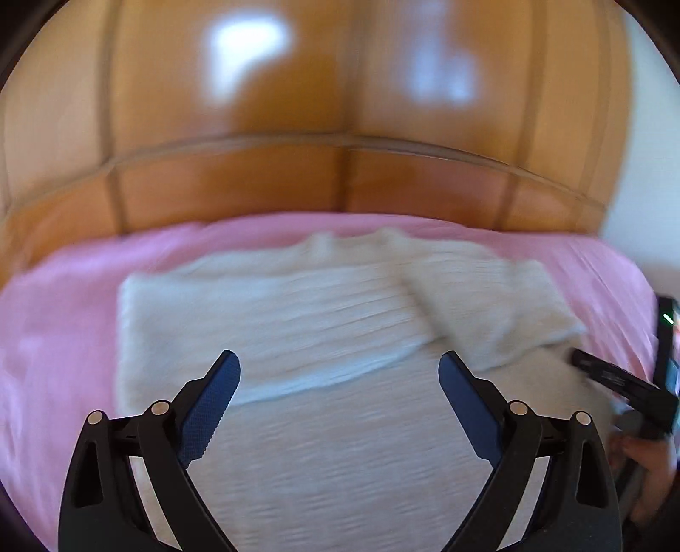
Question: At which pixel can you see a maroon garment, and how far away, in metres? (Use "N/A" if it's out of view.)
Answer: N/A

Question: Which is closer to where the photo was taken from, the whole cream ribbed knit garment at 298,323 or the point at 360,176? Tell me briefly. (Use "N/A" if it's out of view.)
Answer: the whole cream ribbed knit garment at 298,323

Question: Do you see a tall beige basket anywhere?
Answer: nope

